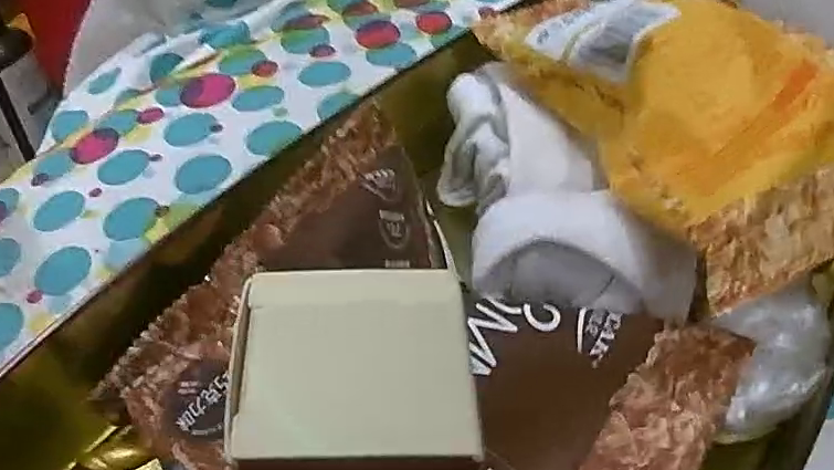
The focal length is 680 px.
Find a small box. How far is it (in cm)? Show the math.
Pixel: (354, 424)
Edges: (226, 448), (481, 440)
Size in the image = √((481 - 226)² + (448 - 440)²) = 255 px
Physical size ≈ 2.8 cm
Depth = focal length × physical size / size in the image = 680 × 2.8 / 255 = 7.5 cm
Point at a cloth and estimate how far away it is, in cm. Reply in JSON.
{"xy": [557, 239], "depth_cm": 16.7}
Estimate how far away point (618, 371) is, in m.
0.15
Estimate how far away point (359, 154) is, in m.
0.18
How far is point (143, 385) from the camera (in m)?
0.17
